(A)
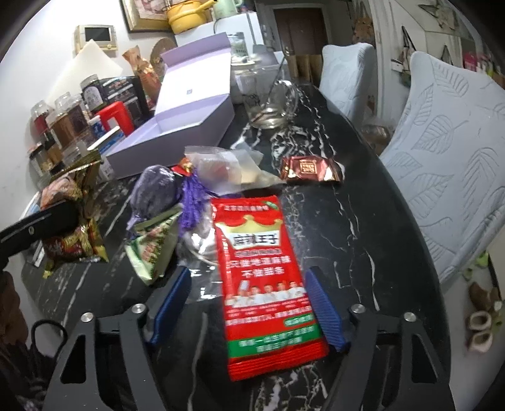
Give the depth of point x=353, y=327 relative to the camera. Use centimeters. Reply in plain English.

Point x=353, y=327 sits about 6.2cm away.

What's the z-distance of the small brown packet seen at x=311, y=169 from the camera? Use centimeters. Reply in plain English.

Around 19.8cm.

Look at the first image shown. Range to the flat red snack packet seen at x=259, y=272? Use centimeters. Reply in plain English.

It's about 11.7cm away.

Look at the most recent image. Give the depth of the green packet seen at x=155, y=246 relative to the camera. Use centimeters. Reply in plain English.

Around 14.9cm.

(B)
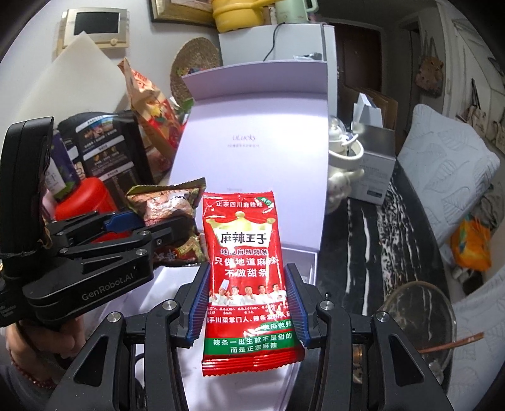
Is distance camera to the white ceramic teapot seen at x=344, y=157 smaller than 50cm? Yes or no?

yes

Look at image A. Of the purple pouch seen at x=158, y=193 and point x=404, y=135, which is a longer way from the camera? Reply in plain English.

Farther: point x=404, y=135

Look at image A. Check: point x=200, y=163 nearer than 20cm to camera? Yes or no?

yes

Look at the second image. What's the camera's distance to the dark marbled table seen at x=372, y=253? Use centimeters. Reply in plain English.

I'd estimate 25.3cm.

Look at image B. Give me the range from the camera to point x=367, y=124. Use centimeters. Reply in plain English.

24.5cm or so.

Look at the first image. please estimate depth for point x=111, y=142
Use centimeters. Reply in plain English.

Point x=111, y=142 sits about 34.7cm away.

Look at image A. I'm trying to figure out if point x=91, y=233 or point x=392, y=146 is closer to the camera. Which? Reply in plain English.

Point x=91, y=233 is closer.

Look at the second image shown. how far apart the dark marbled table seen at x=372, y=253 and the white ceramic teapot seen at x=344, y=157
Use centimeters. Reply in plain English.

Just about 15.3cm.

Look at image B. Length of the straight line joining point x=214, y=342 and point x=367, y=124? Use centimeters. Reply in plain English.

Around 33.8cm.

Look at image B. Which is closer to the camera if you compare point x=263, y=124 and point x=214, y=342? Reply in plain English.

Point x=214, y=342 is closer.

